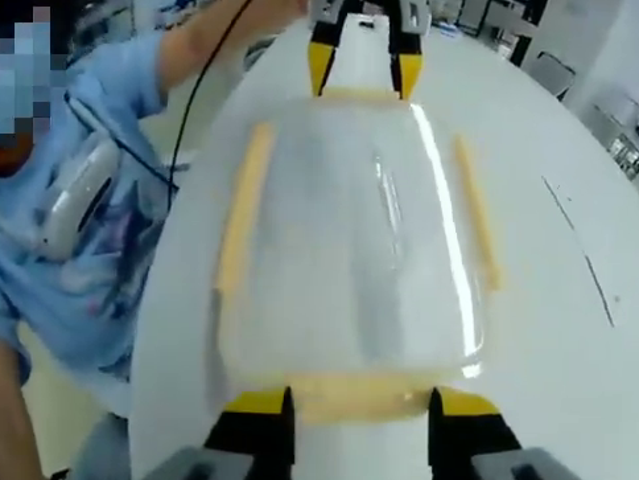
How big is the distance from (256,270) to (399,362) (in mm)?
128

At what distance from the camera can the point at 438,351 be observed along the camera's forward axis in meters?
0.18

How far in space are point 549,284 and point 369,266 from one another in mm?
235

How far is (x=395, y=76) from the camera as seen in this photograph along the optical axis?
19.7 cm

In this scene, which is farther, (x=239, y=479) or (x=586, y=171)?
(x=586, y=171)

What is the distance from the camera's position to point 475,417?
0.07 m

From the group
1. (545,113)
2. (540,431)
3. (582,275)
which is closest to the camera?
(540,431)

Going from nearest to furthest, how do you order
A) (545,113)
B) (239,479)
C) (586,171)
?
(239,479), (586,171), (545,113)

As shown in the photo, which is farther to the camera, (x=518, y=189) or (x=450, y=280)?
(x=518, y=189)

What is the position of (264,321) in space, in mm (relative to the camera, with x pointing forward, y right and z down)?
(194, -41, 58)

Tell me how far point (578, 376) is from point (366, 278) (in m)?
0.27

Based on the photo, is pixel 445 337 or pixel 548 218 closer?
pixel 445 337

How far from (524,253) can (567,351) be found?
0.13 meters

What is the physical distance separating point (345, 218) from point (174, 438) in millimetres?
238

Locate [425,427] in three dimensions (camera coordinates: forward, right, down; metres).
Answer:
(0.168, 0.078, 0.145)

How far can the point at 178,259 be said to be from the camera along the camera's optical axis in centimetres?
26.0

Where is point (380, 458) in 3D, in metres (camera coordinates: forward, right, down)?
(0.156, 0.040, 0.161)

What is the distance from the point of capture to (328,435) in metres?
0.17

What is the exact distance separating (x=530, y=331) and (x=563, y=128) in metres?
0.77

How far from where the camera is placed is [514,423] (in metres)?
0.16

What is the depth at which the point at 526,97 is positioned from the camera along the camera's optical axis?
65.5 centimetres

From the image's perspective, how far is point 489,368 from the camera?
19.3cm

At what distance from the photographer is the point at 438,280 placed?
20.8cm
